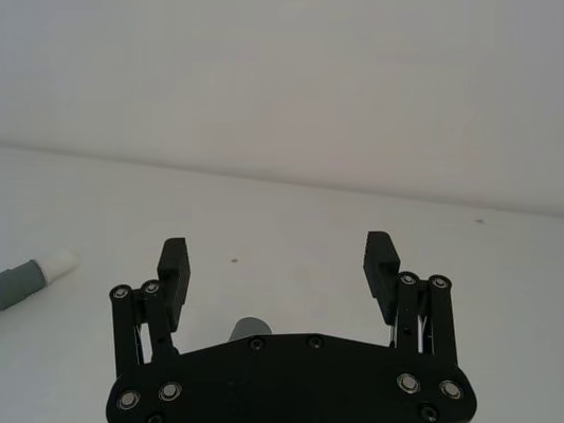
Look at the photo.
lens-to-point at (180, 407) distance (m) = 0.101
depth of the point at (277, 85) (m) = 0.461
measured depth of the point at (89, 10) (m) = 0.445
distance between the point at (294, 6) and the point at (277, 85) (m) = 0.084
